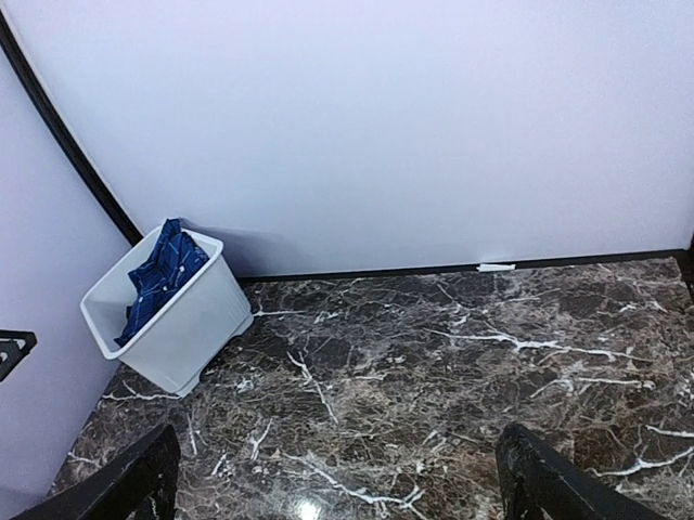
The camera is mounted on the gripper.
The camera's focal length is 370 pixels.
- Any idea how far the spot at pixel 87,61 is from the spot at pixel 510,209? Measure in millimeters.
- 803 mm.
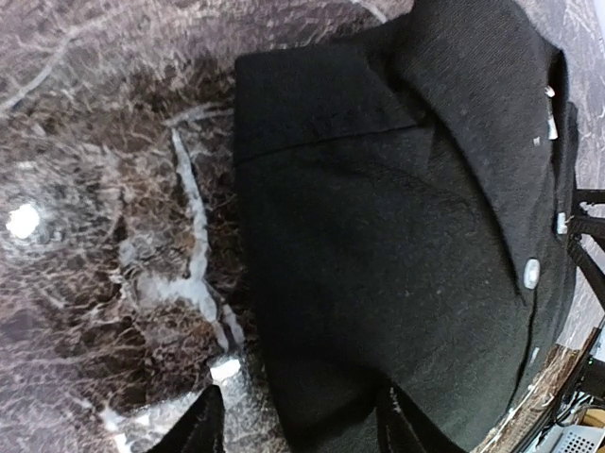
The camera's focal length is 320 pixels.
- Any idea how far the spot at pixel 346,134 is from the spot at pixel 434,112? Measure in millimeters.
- 27 mm.
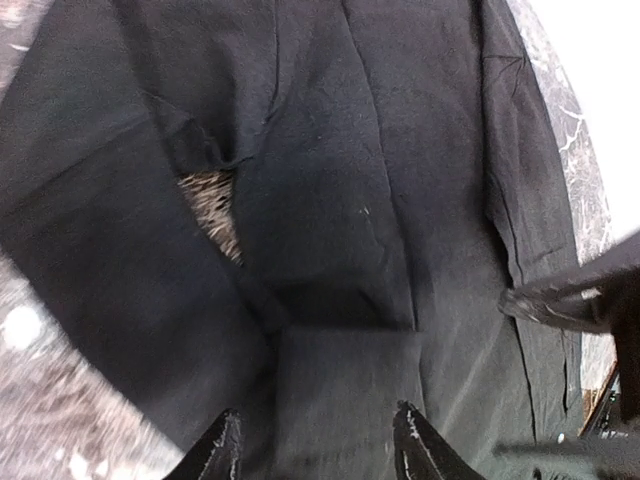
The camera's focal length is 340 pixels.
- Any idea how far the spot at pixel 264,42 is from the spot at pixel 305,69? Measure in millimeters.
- 28 mm.
